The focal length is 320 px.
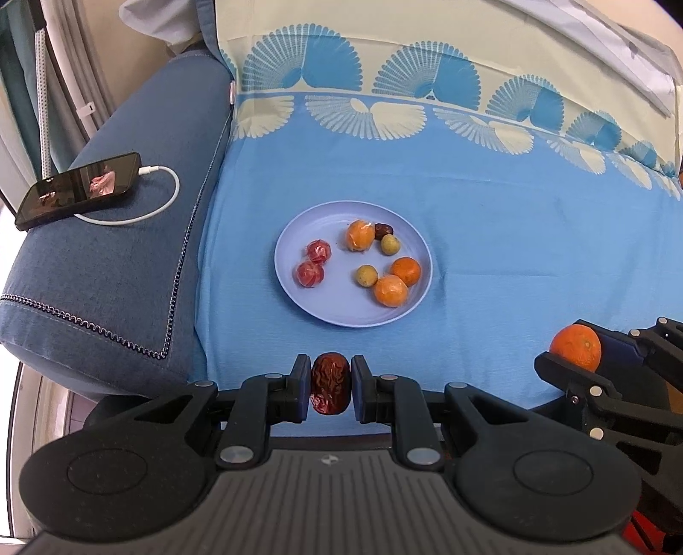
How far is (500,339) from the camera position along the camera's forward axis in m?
0.354

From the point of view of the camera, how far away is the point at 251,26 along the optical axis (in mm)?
479

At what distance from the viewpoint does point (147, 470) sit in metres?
0.048

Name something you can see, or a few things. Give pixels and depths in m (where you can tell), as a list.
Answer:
- wrinkled red date [330, 387]: 0.129 m
- white charging cable [176, 188]
- backrest [427, 64]: 0.565 m
- phone [77, 188]: 0.242 m
- pale blue plate [342, 312]: 0.368 m

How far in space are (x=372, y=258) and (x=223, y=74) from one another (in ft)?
1.636

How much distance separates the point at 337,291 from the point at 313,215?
4.61 inches

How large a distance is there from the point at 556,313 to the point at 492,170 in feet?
1.021

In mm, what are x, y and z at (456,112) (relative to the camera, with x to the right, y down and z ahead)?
(301, -417, 642)

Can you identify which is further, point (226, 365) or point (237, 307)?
point (237, 307)

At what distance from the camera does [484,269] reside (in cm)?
41.1

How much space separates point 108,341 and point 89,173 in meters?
0.193

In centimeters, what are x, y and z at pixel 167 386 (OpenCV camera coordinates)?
(-15.9, 9.8, 26.7)

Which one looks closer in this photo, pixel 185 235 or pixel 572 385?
pixel 572 385

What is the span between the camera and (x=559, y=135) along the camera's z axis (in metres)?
0.659

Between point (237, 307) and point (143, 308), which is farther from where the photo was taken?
point (237, 307)

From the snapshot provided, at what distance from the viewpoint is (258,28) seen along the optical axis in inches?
19.02

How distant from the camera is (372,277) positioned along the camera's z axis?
374 mm

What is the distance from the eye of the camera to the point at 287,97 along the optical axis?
23.70 inches
